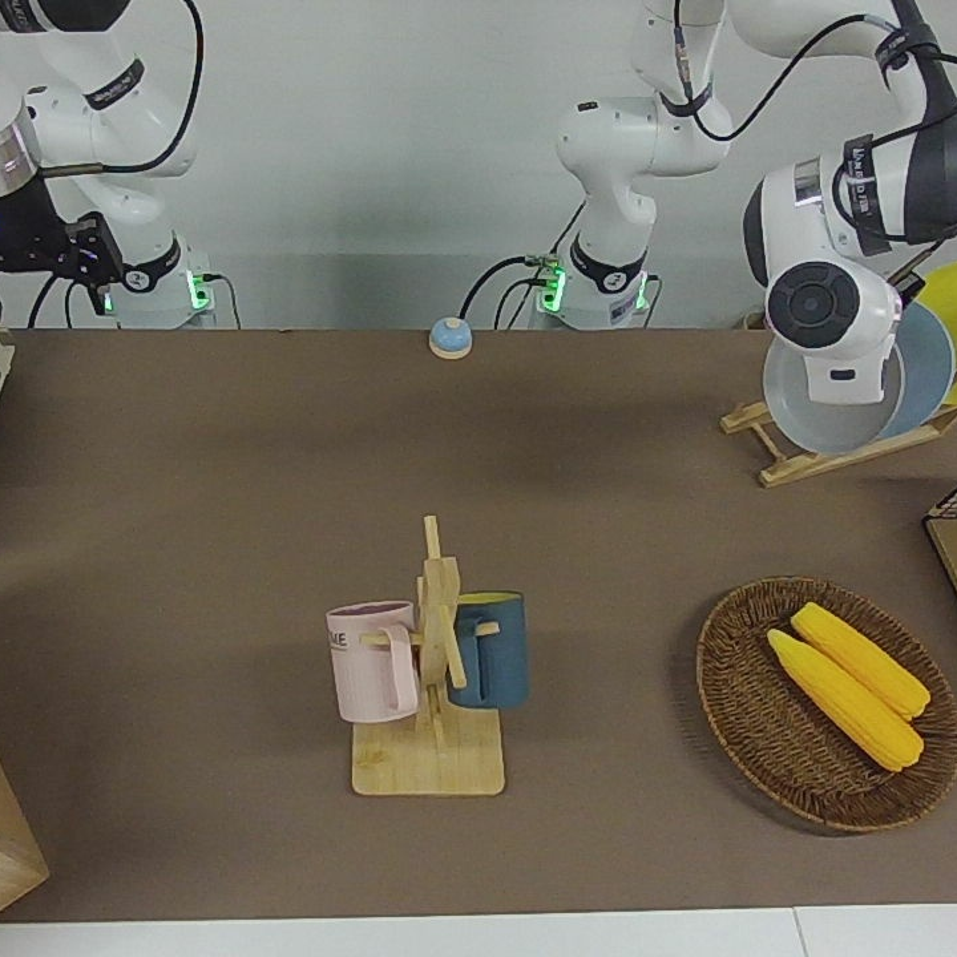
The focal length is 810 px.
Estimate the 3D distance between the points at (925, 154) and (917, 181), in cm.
2.0
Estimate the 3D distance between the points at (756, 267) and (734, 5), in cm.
26.1
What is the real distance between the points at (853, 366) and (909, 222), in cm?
16.2
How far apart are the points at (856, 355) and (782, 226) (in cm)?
16.5
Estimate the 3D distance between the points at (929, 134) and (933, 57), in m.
0.079
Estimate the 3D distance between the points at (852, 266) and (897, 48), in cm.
19.0
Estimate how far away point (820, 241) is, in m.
0.680
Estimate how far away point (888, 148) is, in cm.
66.2
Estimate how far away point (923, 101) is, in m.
0.662
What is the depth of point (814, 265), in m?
0.670
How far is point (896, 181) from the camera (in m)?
0.655
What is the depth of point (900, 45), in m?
0.680
